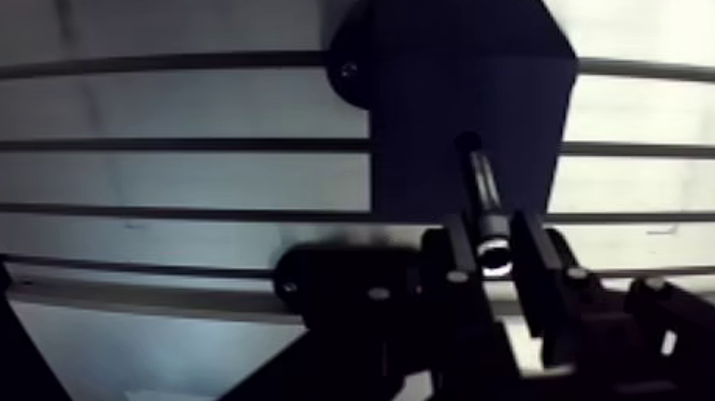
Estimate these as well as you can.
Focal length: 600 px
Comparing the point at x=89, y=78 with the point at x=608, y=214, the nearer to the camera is the point at x=89, y=78.
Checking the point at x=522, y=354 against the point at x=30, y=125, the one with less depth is the point at x=30, y=125.
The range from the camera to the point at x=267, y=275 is 38.0 cm.
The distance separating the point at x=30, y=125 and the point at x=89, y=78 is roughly 5.8 cm.
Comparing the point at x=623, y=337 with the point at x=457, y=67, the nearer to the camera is the point at x=623, y=337.
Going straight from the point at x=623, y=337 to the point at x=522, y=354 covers 32.6 cm.
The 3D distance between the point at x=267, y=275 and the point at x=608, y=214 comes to 21.6 cm.
